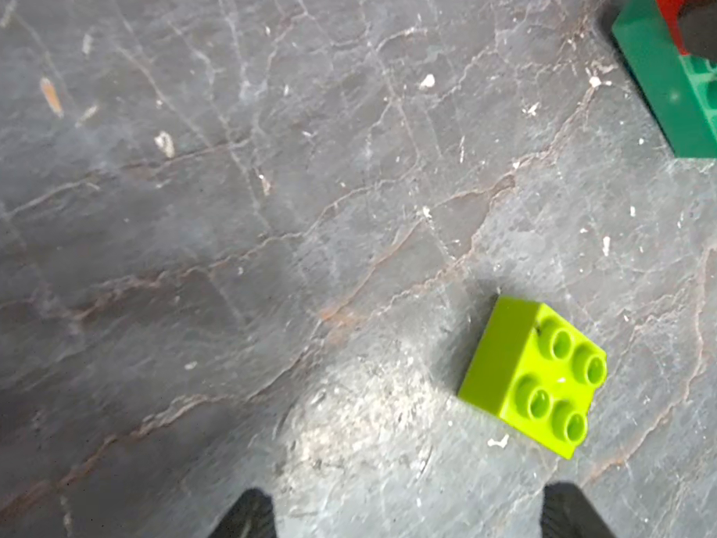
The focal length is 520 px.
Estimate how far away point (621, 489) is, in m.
0.19
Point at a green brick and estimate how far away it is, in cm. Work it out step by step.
Pixel: (536, 371)
Edges: (482, 339), (591, 402)
Apparent span = √((591 - 482)² + (402 - 339)²) = 126 px
Real span ≈ 3.6 cm
Distance from the camera = focal length × real span / apparent span = 520 × 3.6 / 126 = 14.9 cm
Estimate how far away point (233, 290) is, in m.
0.12
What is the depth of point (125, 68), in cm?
10.9
